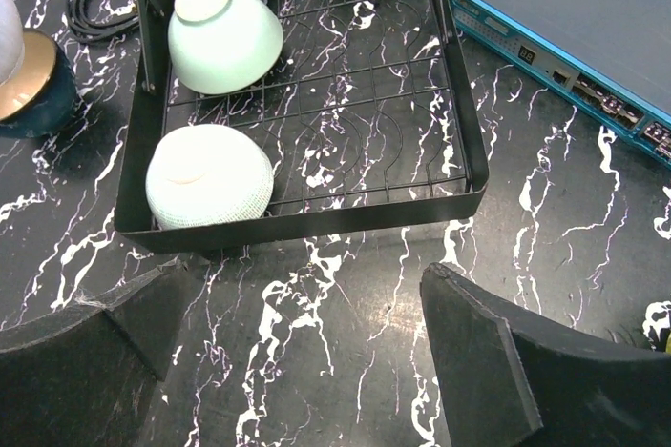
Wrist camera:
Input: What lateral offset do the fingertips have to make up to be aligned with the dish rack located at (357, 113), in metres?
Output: Right: 0.044 m.
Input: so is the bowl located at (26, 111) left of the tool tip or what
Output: Yes.
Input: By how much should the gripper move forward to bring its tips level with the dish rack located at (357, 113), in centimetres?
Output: 25.8 cm.
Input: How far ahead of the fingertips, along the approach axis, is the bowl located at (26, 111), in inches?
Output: 10.3 in.
